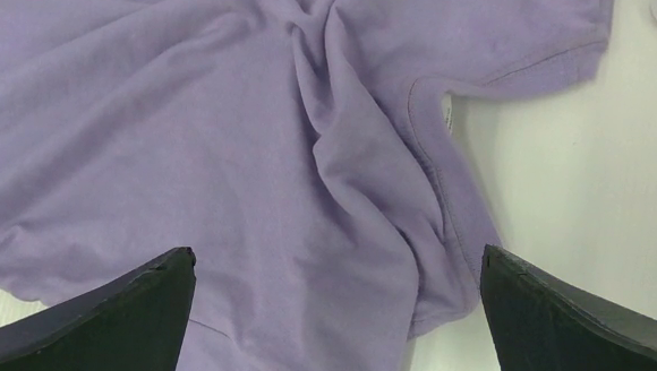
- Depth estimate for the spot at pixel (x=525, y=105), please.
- Depth: 0.244m.
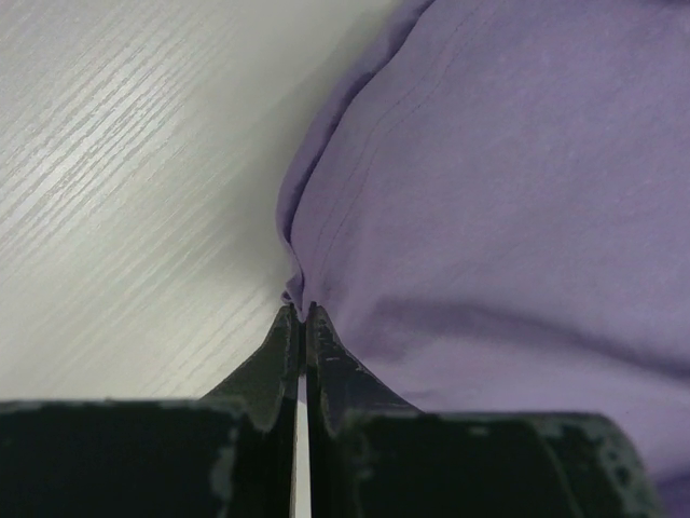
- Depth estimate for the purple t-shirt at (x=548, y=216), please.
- Depth: 0.203m.
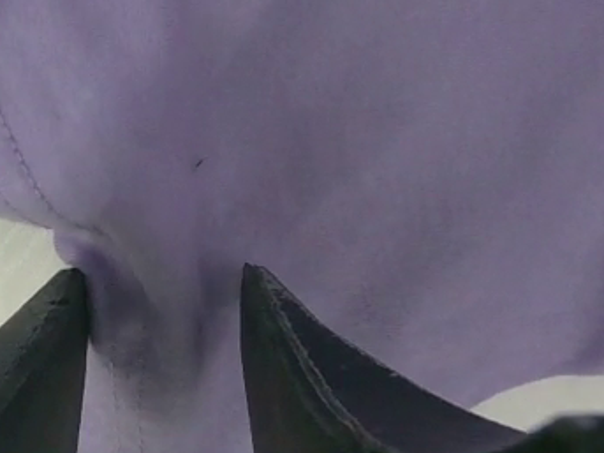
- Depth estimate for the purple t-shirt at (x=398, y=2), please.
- Depth: 0.141m.
